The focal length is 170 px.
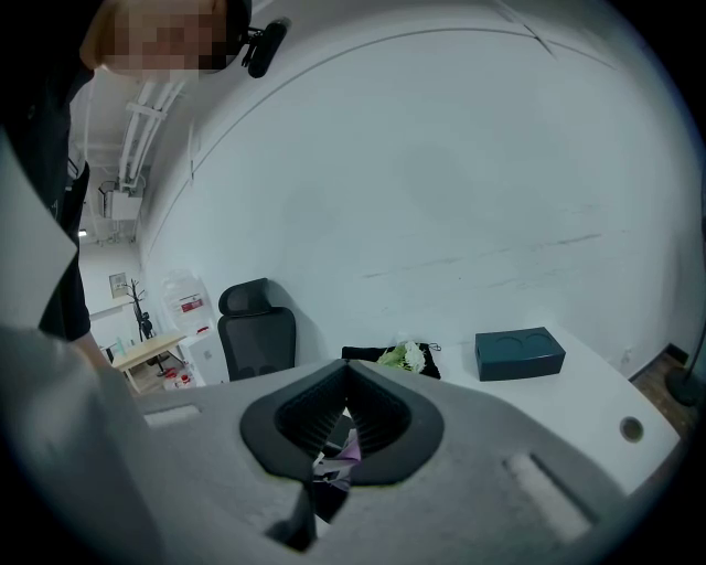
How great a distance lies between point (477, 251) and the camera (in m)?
0.461

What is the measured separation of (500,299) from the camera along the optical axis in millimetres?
451

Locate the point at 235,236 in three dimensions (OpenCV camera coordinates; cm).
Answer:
(-64.5, -23.8, 82.6)

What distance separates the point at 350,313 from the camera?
2.156ft

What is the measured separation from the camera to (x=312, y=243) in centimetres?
65.9

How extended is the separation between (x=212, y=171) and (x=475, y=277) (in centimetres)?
159.1

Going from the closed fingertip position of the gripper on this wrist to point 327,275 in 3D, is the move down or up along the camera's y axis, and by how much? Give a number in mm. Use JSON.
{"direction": "up", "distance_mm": 67}

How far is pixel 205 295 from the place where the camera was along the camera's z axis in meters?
1.077

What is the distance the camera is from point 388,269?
0.574 meters

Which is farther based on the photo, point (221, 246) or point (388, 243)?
point (221, 246)

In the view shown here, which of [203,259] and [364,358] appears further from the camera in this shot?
[203,259]

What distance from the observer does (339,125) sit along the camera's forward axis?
0.527 metres

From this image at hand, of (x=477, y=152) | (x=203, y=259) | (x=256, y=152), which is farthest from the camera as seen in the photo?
(x=203, y=259)

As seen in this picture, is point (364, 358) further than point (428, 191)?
Yes

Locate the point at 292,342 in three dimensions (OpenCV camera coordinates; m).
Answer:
(-0.249, 0.281, 0.687)

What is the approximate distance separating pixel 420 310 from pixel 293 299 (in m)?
0.540

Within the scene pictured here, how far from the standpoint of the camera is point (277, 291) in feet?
2.536

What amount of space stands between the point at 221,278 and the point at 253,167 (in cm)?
71.8

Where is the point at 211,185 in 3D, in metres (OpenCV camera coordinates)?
(-0.945, -0.635, 0.860)

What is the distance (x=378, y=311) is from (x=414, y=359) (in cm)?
22.3

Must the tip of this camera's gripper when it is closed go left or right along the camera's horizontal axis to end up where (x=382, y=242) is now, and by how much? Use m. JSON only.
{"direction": "right", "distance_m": 0.120}

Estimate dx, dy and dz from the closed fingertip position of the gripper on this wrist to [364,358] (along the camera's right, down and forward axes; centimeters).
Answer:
(6.2, 24.2, 47.9)

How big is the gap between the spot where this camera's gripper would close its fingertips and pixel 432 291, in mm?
517

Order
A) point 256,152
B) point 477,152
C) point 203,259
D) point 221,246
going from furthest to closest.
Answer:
point 203,259, point 221,246, point 256,152, point 477,152

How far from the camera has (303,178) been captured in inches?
24.45

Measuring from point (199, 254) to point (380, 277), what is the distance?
1355 millimetres

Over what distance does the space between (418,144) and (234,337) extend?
120.4 centimetres
